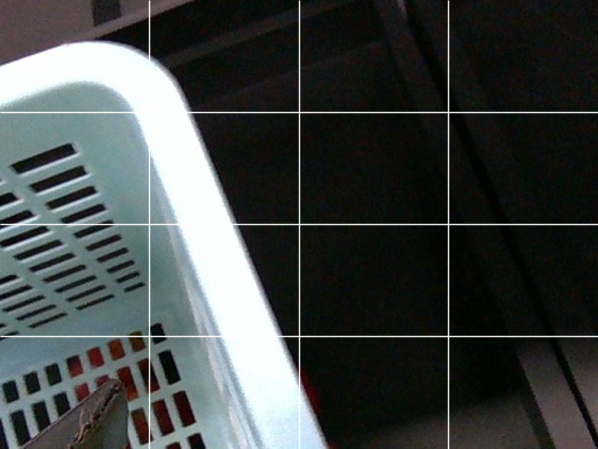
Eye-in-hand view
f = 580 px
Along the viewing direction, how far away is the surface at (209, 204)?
16.9 centimeters.
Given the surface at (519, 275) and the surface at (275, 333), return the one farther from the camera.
The surface at (519, 275).
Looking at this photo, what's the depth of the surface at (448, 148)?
52.2 centimeters.
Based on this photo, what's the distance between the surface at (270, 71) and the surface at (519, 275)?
38.4 centimeters.
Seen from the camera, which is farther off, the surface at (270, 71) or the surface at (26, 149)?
The surface at (270, 71).
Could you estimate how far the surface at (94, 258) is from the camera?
28.2 centimeters.
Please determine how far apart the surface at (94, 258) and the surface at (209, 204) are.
13.6 centimeters.
